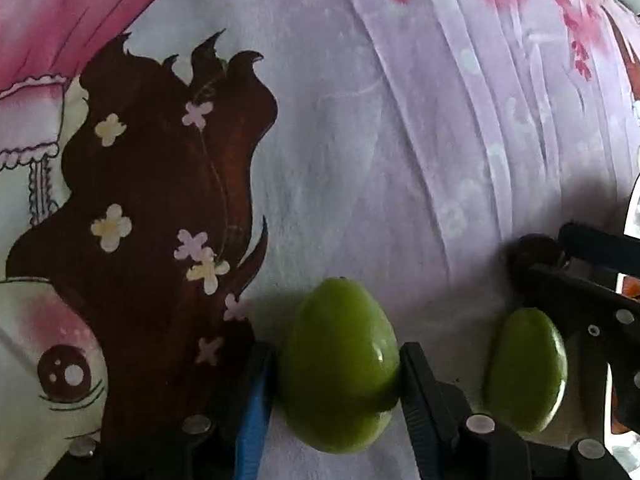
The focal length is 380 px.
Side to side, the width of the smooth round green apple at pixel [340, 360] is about 3.6 cm.
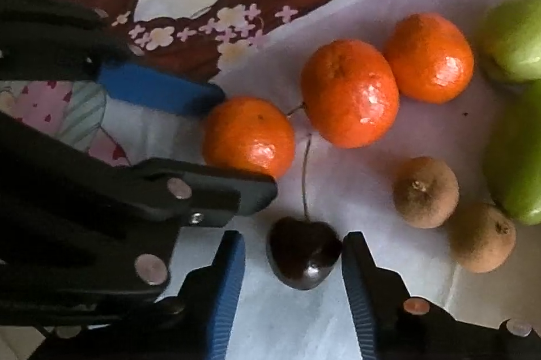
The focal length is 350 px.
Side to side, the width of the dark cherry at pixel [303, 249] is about 2.6 cm.
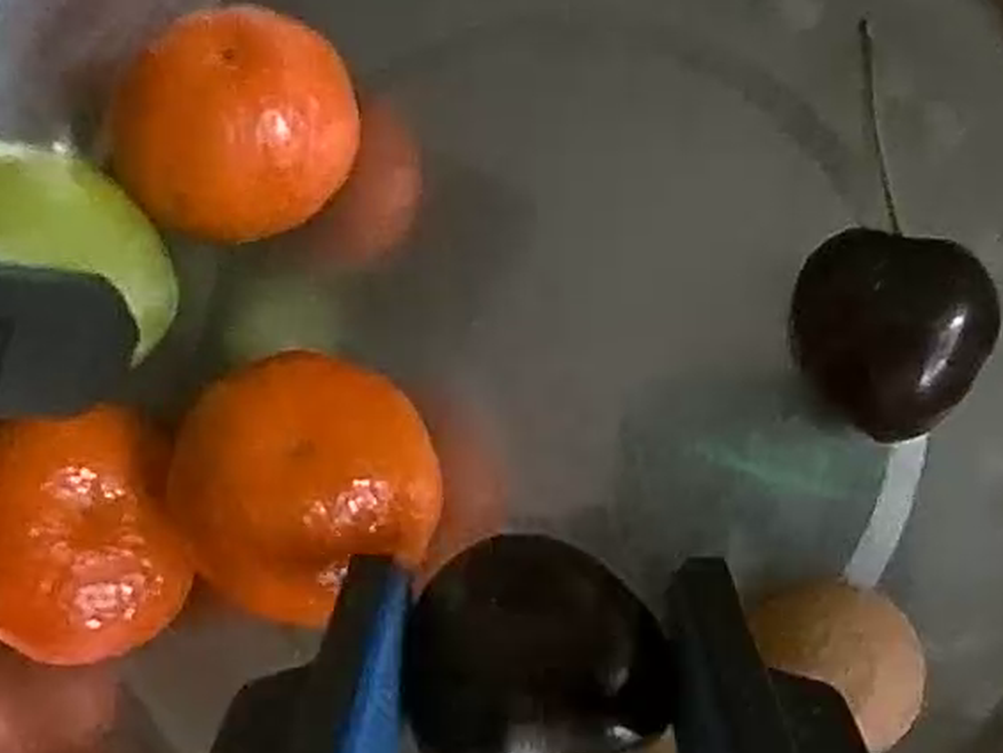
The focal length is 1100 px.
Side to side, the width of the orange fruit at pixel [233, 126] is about 3.6 cm.
